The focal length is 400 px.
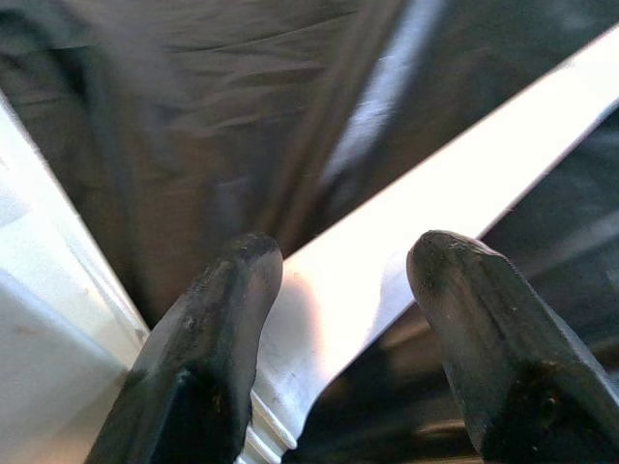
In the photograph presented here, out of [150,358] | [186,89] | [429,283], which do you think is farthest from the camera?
[186,89]

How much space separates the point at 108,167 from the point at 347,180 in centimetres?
11.7

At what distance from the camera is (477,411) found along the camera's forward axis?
0.069 m

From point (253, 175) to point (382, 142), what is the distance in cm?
6.2

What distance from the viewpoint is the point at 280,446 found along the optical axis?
0.105 meters

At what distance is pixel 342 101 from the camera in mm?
207

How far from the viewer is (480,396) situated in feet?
0.225

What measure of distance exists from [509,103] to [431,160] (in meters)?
0.059

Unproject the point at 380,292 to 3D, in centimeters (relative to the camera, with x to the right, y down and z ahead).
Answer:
(2.1, 1.9, 12.3)

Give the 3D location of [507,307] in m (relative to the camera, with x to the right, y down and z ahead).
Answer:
(0.032, 0.013, 0.065)

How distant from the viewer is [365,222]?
0.452 ft

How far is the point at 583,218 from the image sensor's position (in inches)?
5.95

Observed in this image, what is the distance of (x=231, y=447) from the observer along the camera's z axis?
6.6 cm

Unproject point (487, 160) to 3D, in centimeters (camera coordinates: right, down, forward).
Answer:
(7.3, -3.0, 16.5)

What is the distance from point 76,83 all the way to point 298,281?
0.218 meters

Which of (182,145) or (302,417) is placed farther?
(182,145)

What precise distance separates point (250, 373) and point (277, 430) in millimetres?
41

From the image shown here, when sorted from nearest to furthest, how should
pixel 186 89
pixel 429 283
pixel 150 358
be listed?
pixel 150 358 < pixel 429 283 < pixel 186 89

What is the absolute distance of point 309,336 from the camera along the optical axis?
11.5cm

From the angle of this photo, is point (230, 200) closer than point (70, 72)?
Yes

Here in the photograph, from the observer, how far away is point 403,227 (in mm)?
138

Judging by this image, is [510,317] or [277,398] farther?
[277,398]

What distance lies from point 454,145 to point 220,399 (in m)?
0.148
